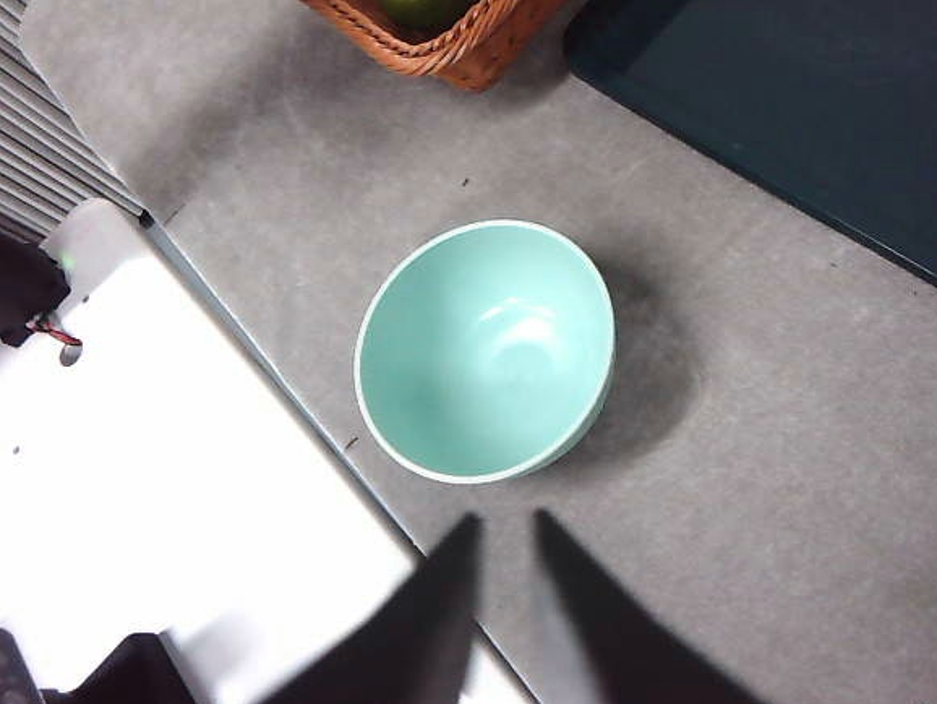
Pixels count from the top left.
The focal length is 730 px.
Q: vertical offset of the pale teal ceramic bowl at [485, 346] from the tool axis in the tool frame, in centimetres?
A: down 5.5 centimetres
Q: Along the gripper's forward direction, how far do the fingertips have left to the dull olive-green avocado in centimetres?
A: 37.7 centimetres
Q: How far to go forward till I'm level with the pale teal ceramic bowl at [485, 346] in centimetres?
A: 24.3 centimetres
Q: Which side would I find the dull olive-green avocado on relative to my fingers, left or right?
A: left
